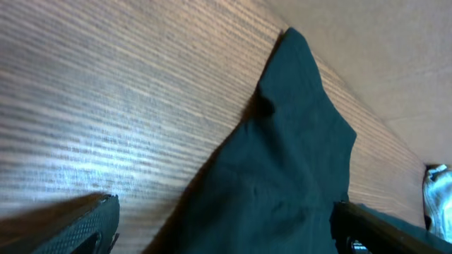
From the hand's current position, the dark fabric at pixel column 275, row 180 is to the right.
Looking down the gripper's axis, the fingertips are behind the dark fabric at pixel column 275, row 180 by 0.064 metres.
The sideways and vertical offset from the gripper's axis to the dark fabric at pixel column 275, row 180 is 0.037 metres right and 0.037 metres down.
